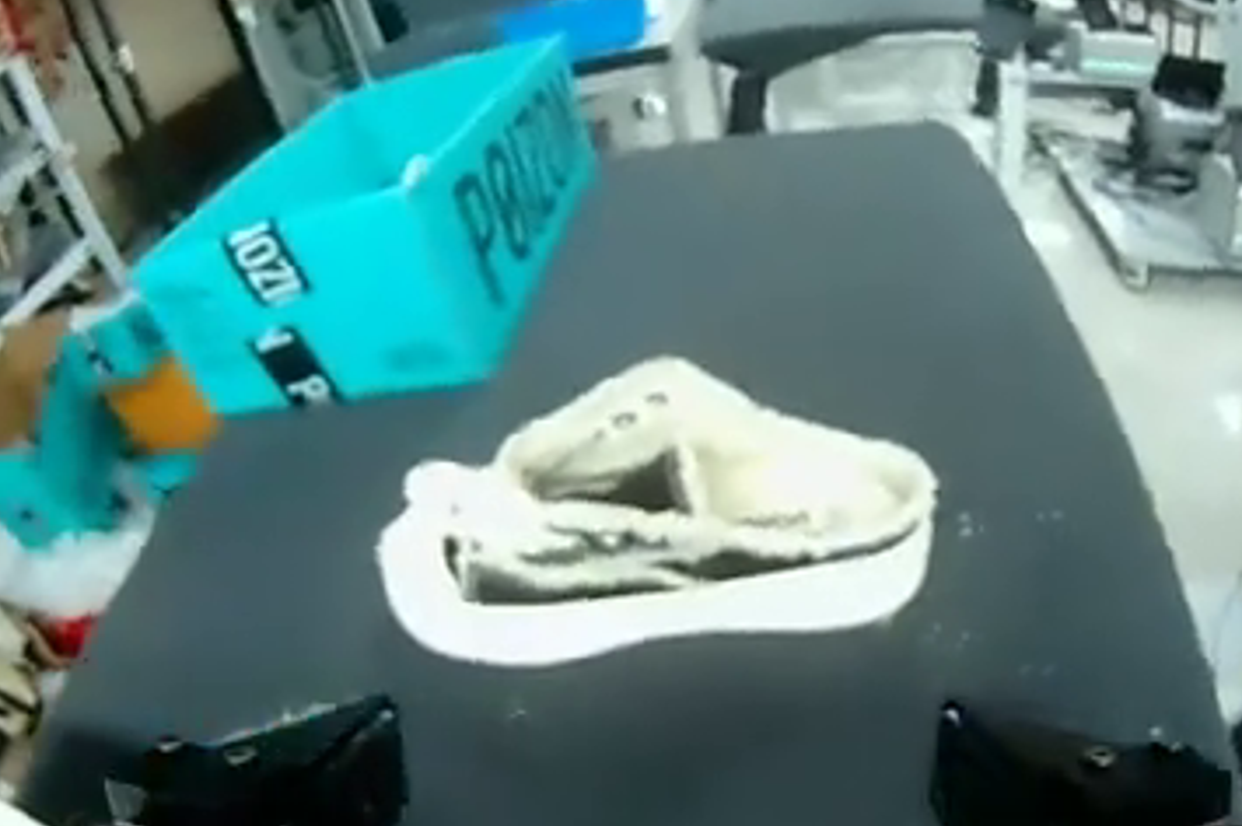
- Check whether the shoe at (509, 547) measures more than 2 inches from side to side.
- Yes
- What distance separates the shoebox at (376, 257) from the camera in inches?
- 17.6 inches
